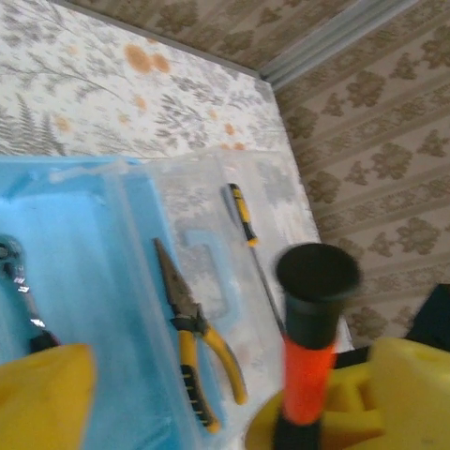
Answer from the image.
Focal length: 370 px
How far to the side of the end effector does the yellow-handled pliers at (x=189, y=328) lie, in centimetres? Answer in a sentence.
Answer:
Seen from the wrist camera, the yellow-handled pliers at (x=189, y=328) is offset from the fingertips by 3.1 cm to the left.
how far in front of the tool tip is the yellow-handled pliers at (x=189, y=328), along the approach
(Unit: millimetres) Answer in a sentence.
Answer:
Looking down the gripper's axis, the fingertips are behind the yellow-handled pliers at (x=189, y=328) by 161 mm.
